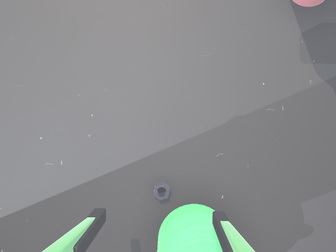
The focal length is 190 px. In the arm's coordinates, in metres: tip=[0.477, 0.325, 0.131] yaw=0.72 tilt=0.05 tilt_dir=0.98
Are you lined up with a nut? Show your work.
Nut: pixel (161, 195)
Where the gripper would land: (160, 186)
Offset right in the picture ≈ 0.001 m
Offset up in the picture ≈ -0.011 m
Picture right, in the arm's axes = (cos(yaw), sin(yaw)) = (cos(0.72), sin(0.72)) = (0.752, 0.659)
Picture up, in the arm's axes = (-sin(yaw), cos(yaw)) = (-0.659, 0.752)
Move = offset right × picture right + offset up × picture up = 0.001 × (0.752, 0.659) + (-0.011) × (-0.659, 0.752) = (0.008, -0.008) m
Goal = tip + move = (0.477, 0.325) + (0.008, -0.008) = (0.485, 0.317) m
Distance to move = √(0.008² + (-0.008)²) = 0.011 m
Lined up (within 0.02 m)? 0.011 < 0.02, so yes
